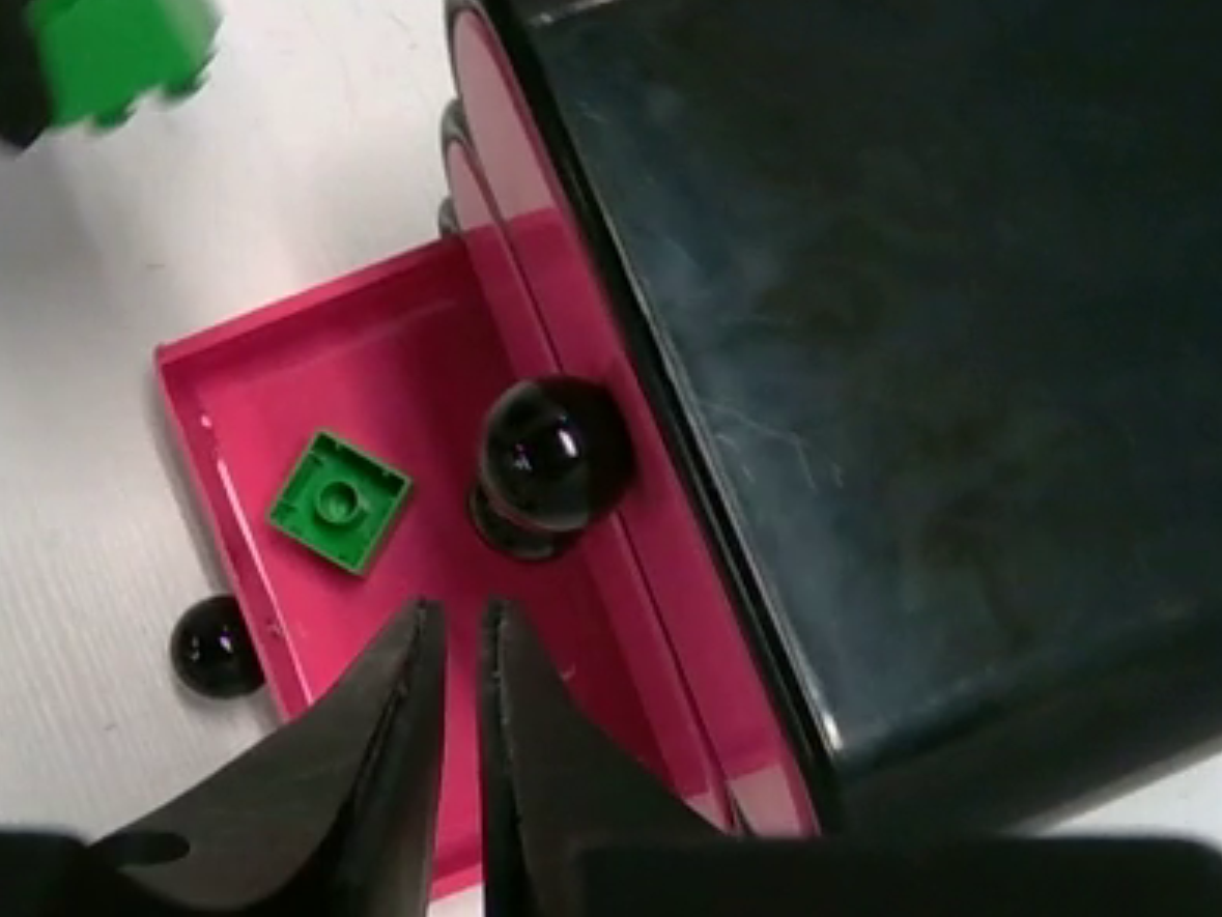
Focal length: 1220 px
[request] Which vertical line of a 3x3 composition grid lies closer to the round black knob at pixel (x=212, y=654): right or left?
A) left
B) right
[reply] A
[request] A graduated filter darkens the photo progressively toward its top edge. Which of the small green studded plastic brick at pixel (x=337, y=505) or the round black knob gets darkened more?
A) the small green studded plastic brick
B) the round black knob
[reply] A
